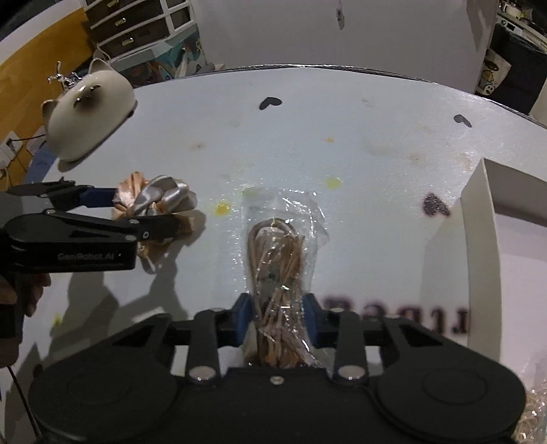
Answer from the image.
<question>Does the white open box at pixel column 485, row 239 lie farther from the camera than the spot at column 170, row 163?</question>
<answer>no</answer>
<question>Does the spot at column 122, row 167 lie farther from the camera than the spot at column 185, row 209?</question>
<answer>yes</answer>
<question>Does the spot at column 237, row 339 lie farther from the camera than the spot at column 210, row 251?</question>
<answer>no</answer>
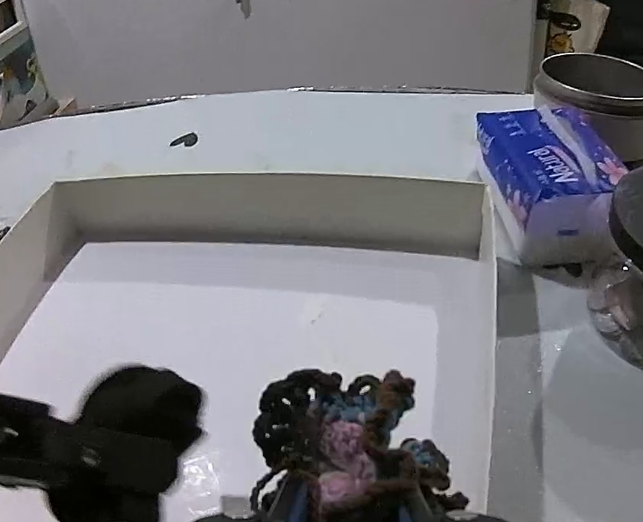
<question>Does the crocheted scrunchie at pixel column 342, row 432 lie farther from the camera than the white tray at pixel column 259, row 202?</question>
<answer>no</answer>
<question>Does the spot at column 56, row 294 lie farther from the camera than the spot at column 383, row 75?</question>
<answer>no</answer>
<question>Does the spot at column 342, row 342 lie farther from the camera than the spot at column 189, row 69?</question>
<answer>no</answer>
